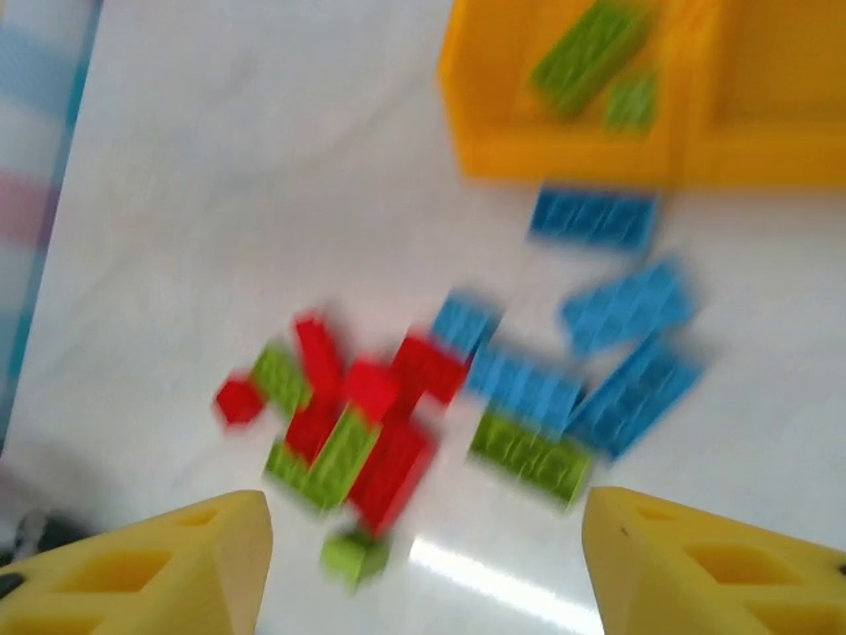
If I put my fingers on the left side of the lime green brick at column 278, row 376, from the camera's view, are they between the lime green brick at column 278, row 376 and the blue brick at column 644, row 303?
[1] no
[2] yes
[1]

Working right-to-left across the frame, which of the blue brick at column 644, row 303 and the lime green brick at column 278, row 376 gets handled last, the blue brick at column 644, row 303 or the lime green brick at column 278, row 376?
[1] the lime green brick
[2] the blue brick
[1]

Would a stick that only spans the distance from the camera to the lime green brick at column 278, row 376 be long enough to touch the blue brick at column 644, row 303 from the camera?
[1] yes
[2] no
[1]

